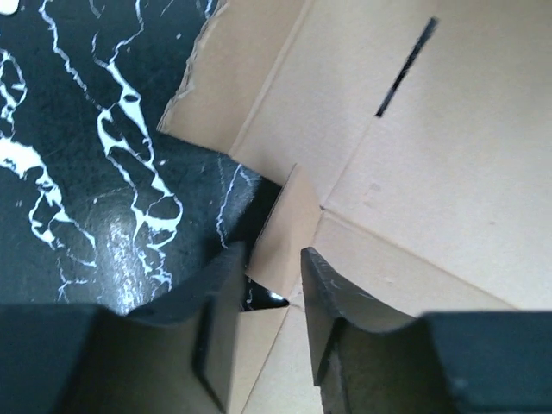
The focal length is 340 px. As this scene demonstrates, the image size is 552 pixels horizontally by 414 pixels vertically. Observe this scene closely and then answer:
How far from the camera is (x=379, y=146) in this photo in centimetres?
19.3

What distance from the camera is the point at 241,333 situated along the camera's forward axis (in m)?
0.189

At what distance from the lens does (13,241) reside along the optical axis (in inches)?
6.57

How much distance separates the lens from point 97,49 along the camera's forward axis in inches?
6.90

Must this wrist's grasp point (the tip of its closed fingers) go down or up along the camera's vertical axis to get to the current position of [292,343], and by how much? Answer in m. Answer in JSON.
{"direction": "down", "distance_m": 0.058}

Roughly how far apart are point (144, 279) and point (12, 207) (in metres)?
0.074

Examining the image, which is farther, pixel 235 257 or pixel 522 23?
pixel 522 23

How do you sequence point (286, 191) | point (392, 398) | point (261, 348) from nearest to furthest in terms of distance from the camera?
point (392, 398)
point (286, 191)
point (261, 348)

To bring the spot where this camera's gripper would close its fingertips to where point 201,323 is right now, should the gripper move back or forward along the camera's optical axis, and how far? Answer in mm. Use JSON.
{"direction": "back", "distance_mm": 76}

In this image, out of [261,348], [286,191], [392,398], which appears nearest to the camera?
[392,398]

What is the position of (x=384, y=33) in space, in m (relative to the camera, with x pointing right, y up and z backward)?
(0.058, 0.097, -0.182)

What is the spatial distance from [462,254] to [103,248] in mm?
207

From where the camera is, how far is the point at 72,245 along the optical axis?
173 mm

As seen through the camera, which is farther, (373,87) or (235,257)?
(373,87)

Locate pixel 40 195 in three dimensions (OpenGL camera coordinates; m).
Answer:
(-0.121, 0.008, -0.170)

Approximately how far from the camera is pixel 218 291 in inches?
3.64

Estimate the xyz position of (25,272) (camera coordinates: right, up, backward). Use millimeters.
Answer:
(-127, -32, -168)

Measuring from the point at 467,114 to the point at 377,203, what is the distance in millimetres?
74

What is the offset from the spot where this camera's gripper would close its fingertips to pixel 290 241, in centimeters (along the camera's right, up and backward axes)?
(0.9, 0.3, -2.8)

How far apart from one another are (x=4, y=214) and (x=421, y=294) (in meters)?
0.234

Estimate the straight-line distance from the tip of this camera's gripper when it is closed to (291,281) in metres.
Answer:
0.045

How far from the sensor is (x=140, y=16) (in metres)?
0.180

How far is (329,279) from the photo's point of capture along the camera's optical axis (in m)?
0.101

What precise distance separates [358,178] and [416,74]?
6.6cm

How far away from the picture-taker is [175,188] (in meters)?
0.184

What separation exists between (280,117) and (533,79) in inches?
5.94

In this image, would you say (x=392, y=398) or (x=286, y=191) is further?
(x=286, y=191)
